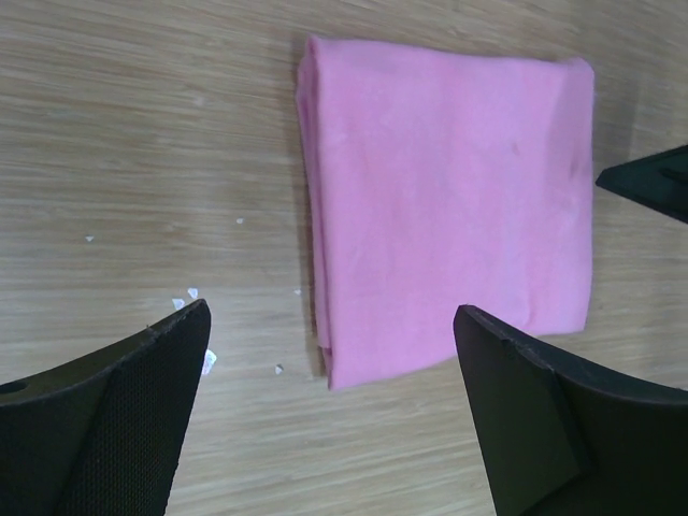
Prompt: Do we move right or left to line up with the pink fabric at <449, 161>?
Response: I'd say right.

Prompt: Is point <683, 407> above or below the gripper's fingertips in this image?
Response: In the image, point <683, 407> is below the gripper's fingertips.

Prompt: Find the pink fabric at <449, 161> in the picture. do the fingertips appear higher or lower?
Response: In the picture, the fingertips appear lower than the pink fabric at <449, 161>.

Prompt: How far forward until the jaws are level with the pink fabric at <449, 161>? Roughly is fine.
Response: 14 cm from the fingertips.

